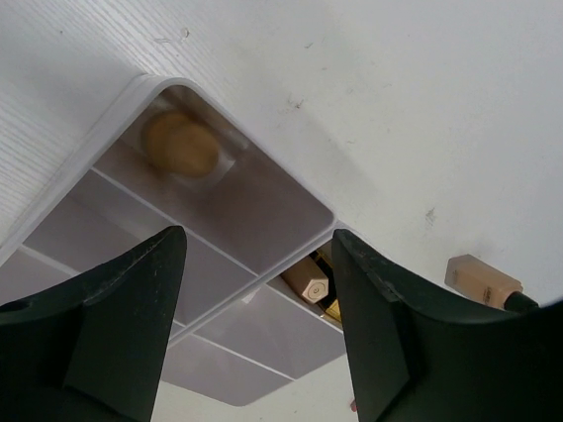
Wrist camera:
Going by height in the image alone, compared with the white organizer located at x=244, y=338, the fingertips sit higher.
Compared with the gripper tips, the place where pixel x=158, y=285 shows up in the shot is lower.
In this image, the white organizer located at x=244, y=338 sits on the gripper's left.
